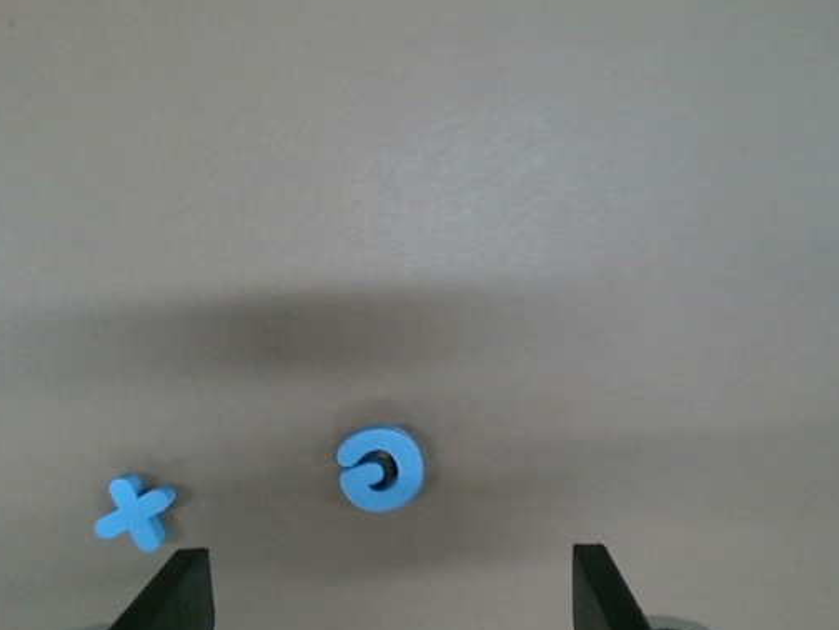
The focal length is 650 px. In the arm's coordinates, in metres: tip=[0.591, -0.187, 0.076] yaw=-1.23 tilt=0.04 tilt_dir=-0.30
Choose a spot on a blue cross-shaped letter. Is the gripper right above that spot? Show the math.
Blue cross-shaped letter: at (137, 512)
Going straight down, the gripper lands at: (399, 477)
Gap right in the image ≈ -0.099 m
Gap up in the image ≈ -0.012 m
Image right, in the arm's axes = (cos(yaw), sin(yaw)) = (cos(-1.23), sin(-1.23)) = (0.334, -0.942)
Image up, in the arm's axes = (-sin(yaw), cos(yaw)) = (0.942, 0.334)
Move = gap right × image right + gap up × image up = -0.099 × (0.334, -0.942) + (-0.012) × (0.942, 0.334) = (-0.044, 0.089) m
Goal = tip + move = (0.591, -0.187) + (-0.044, 0.089) = (0.547, -0.098) m
Length of the move = √((-0.044)² + 0.089²) = 0.099 m
Lined up (within 0.02 m)? 0.099 ≥ 0.02, so no
